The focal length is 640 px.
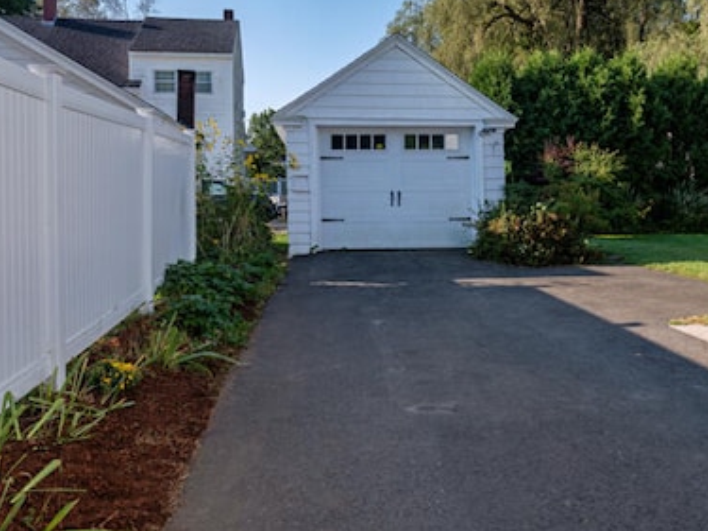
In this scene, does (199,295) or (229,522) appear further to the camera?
(199,295)

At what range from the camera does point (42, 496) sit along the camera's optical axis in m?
2.58

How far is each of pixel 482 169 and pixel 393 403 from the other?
8519 mm

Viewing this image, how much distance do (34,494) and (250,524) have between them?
0.83m

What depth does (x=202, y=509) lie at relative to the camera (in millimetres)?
2718

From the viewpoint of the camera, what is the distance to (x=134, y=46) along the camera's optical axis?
2301cm

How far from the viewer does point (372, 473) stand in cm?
303

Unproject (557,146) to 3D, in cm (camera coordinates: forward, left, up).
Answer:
(1356, -440, 258)

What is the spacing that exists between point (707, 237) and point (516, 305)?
8367 mm

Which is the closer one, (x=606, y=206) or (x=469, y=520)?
(x=469, y=520)

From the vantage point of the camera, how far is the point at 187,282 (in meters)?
6.04

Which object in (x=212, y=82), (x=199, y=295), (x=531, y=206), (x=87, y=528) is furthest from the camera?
(x=212, y=82)

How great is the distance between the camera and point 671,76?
14113mm

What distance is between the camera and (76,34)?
24287 mm

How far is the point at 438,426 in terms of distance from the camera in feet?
11.8

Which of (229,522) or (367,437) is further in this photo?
(367,437)

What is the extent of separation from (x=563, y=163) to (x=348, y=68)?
16.7 feet

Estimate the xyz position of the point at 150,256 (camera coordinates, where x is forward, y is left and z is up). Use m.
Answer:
(5.79, 1.82, 0.10)

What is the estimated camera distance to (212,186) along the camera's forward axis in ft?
37.1

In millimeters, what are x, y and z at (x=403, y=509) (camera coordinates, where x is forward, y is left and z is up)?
(2690, -200, -971)

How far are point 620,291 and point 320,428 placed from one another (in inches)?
202

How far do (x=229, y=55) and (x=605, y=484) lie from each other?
74.2 feet

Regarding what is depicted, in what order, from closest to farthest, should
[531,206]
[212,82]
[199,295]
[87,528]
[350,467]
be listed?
1. [87,528]
2. [350,467]
3. [199,295]
4. [531,206]
5. [212,82]
